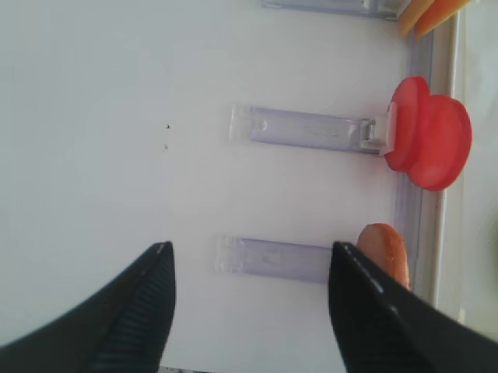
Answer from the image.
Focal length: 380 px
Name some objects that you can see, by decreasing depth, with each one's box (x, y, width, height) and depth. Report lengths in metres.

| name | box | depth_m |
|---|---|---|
| clear plastic rail | [230, 104, 149, 50] | 0.374 |
| clear plastic rail | [216, 237, 115, 47] | 0.361 |
| red plastic object | [385, 76, 45, 97] | 0.303 |
| red plastic object | [408, 96, 64, 95] | 0.299 |
| orange-brown oval object | [357, 224, 53, 65] | 0.288 |

